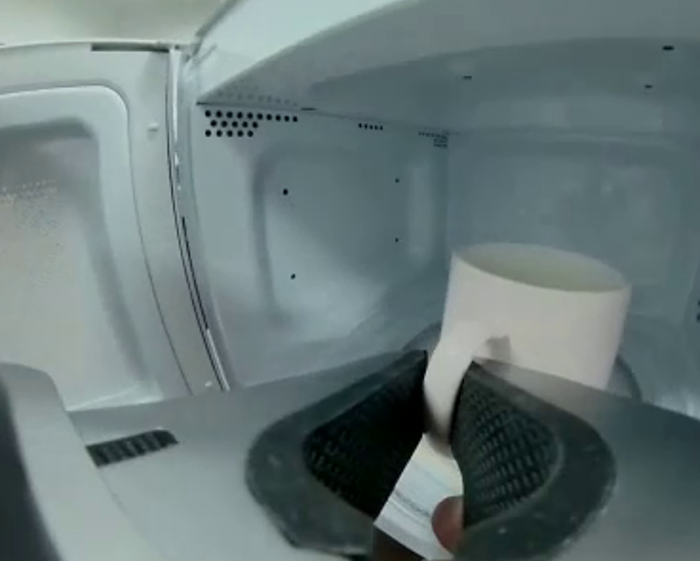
Input: Is the camera more than 3 inches away from point [221, 208]? Reply YES or NO.
Output: YES.
Input: What depth does the camera see point [215, 255] at? Roughly is fine. Answer in a sentence.
Output: It's 7 inches away.
Input: How far away does point [261, 156] sit from the point where this was shot? Roughly is fine. Tell me briefly.
Output: Close to 7 inches.
Input: how far away is point [217, 328] from the camera in this shot
Roughly is fine. Answer in a sentence.
Output: Point [217, 328] sits about 8 inches away.
Input: Please compute the straight-line distance between point [217, 328] and point [215, 255]. Roughly is fine. Tell me briefly.
Output: Best guess: 2 inches.
Input: Need depth of point [278, 223] from the camera. Roughly is fine. Tell me briefly.
Output: Close to 8 inches.
Input: What's the depth of point [255, 149] in this frame? Roughly is fine. Tell me briefly.
Output: Approximately 7 inches.
